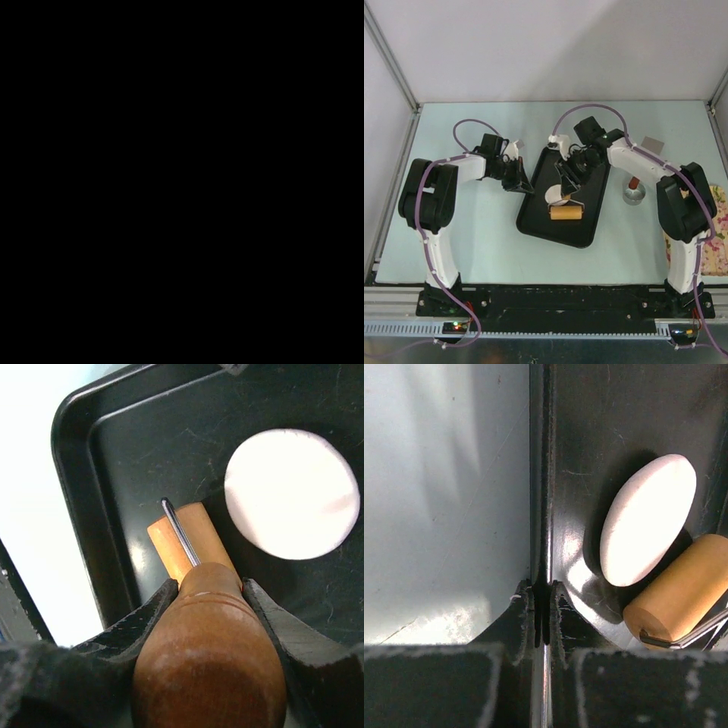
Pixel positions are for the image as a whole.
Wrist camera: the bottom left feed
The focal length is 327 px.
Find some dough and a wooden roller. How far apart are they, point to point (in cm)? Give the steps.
Dough: pixel (292, 493), depth ≈ 19.4 cm
Wooden roller: pixel (186, 541), depth ≈ 18.0 cm
Difference in the image plane ≈ 6.8 cm
Depth difference = 19.4 - 18.0 = 1.4 cm
Distance = sqrt(difference in the image plane^2 + depth difference^2) = sqrt(6.8^2 + 1.4^2) = 6.9 cm
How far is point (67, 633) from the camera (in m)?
0.325
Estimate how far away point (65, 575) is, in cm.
30.4
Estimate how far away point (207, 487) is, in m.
0.223
